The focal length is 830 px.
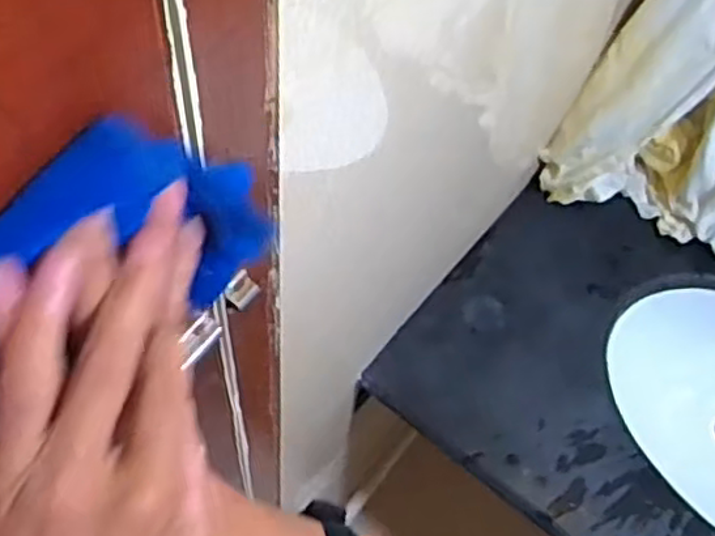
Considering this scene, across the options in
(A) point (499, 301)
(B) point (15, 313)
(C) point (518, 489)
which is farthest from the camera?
(A) point (499, 301)

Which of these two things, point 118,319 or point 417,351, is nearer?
point 118,319

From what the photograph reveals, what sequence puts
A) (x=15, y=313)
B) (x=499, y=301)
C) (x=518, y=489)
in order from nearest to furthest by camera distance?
(x=15, y=313)
(x=518, y=489)
(x=499, y=301)

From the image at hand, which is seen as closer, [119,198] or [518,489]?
[119,198]

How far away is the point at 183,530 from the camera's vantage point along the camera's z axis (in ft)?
1.046

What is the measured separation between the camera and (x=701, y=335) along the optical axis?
117.7 centimetres

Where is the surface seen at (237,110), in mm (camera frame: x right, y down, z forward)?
(-52, -66, 350)

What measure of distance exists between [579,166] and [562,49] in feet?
0.516

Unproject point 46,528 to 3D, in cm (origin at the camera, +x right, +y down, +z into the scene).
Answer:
(-10.7, 9.0, 27.6)

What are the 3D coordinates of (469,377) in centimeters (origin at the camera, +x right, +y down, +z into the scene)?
(12.8, 12.8, 97.4)

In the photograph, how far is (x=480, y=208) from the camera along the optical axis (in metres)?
1.161

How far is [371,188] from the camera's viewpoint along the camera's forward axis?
1.240m

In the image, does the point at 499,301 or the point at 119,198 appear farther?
the point at 499,301

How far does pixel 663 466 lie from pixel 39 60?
1.202 meters

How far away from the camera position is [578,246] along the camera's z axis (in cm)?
108.2

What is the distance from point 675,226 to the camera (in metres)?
1.108

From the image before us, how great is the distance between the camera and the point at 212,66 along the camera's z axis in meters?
0.314

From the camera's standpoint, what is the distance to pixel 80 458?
279 millimetres

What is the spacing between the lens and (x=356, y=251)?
1285 mm

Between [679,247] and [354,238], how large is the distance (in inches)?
18.01

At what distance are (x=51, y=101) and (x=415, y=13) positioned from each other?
103.5 centimetres

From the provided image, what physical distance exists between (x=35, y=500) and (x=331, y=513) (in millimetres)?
191

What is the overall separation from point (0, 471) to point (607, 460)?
2.629 feet
